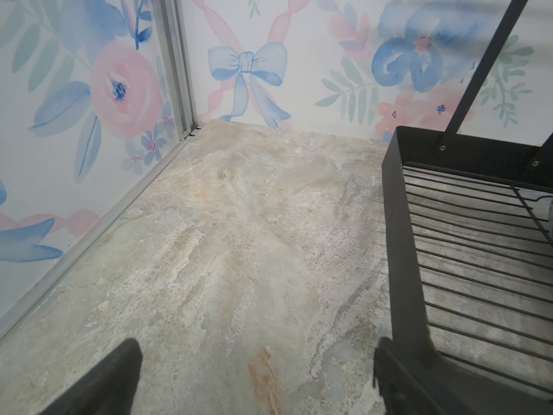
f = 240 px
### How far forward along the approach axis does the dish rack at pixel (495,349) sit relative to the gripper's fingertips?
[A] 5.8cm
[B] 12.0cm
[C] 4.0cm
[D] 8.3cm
A

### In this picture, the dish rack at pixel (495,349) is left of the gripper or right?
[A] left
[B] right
B

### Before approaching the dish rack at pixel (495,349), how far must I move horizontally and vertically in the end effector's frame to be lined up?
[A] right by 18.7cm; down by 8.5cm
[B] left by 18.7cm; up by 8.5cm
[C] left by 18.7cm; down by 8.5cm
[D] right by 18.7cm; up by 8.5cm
A

